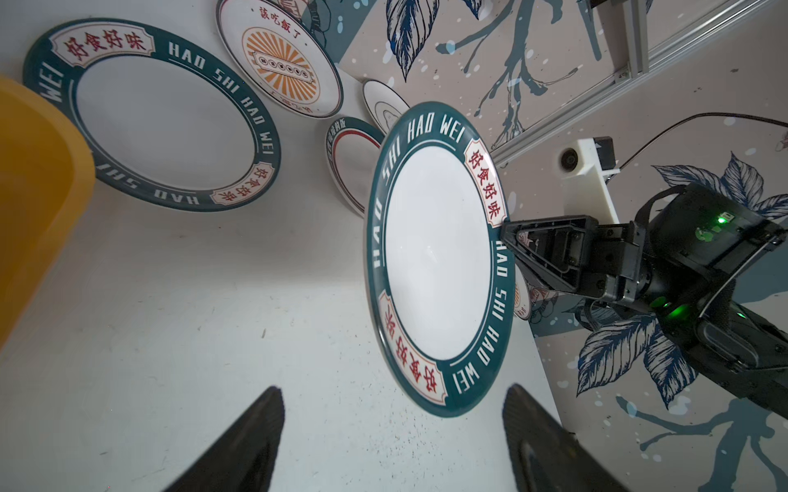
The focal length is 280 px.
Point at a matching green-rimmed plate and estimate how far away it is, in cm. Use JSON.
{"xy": [439, 270], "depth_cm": 18.2}
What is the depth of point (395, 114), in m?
0.571
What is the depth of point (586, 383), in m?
0.673
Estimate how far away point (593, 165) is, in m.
0.252
